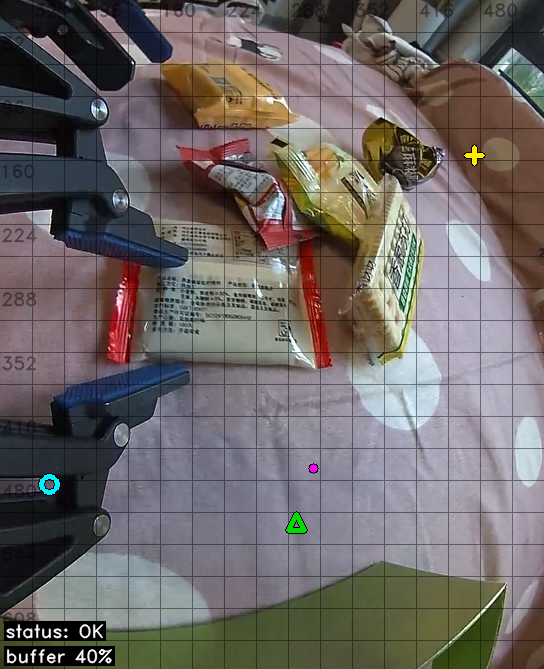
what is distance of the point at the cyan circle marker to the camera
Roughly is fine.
3 inches.
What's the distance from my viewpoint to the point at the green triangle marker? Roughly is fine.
5 inches.
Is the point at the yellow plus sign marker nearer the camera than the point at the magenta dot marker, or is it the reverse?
The point at the magenta dot marker.
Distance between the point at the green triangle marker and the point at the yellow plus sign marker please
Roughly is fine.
22 inches.
